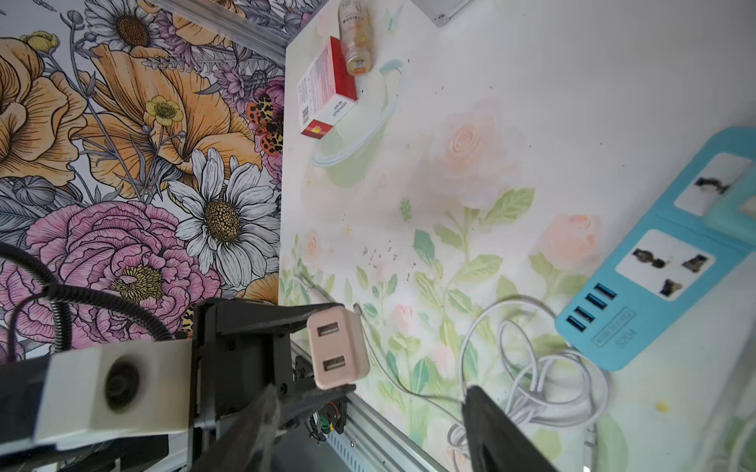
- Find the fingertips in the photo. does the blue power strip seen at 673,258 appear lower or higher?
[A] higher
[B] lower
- [A]
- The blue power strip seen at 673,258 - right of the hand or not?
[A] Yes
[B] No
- [A]
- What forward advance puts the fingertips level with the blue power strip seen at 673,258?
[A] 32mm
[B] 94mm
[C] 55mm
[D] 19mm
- [B]
